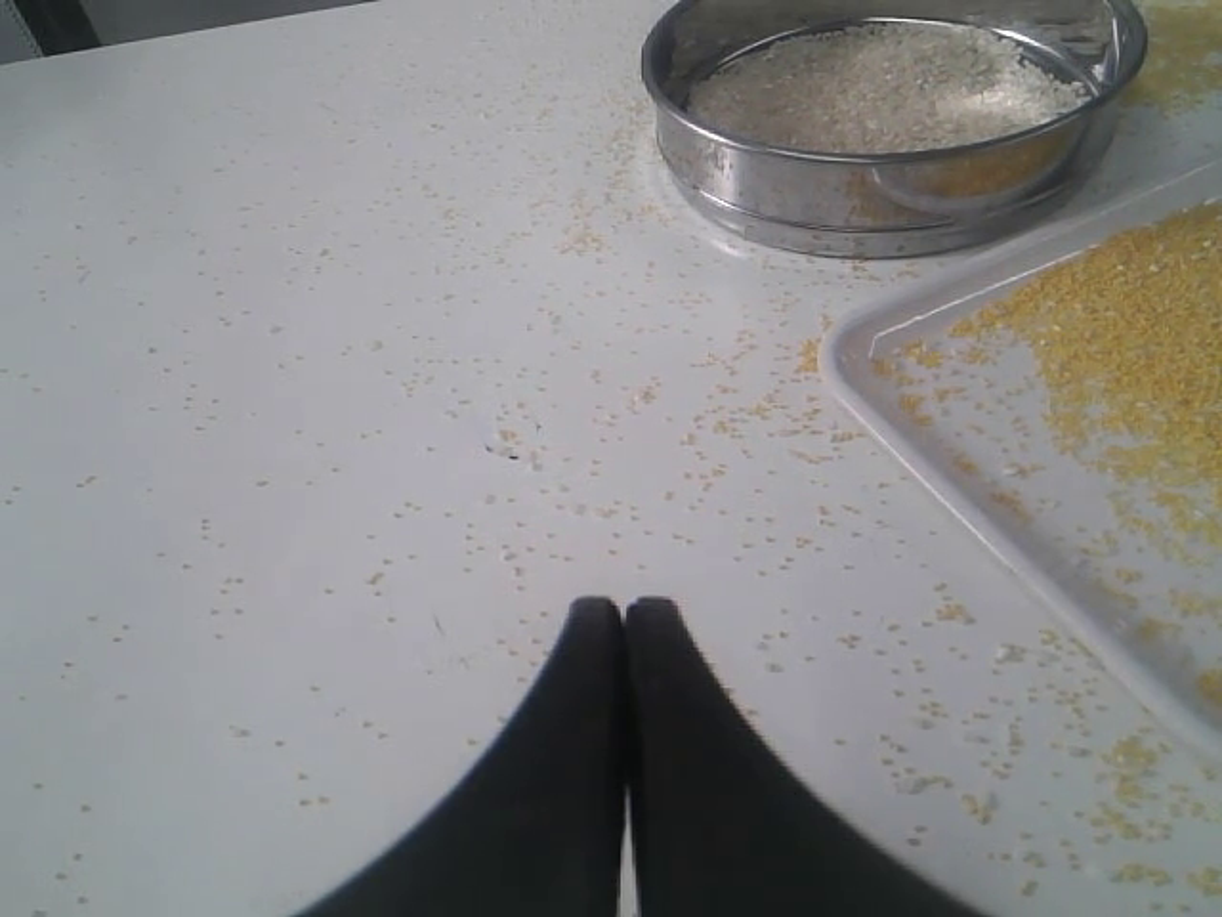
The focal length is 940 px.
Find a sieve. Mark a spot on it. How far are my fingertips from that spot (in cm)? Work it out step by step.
Where the fingertips would meet: at (622, 666), depth ≈ 12.0 cm
Sieve: at (896, 115), depth ≈ 42.9 cm
Forward = object depth - fingertip depth = 42.9 - 12.0 = 30.9 cm
Right of the fingertips ≈ 12.9 cm
Down from the fingertips ≈ -16.8 cm
Distance = √(forward² + right² + down²) = √(30.9² + 12.9² + (-16.8)²) = 37.5 cm
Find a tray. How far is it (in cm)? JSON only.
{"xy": [993, 480], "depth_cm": 28.7}
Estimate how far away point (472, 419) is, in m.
0.341
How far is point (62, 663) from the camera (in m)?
0.288
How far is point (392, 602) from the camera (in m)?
0.288
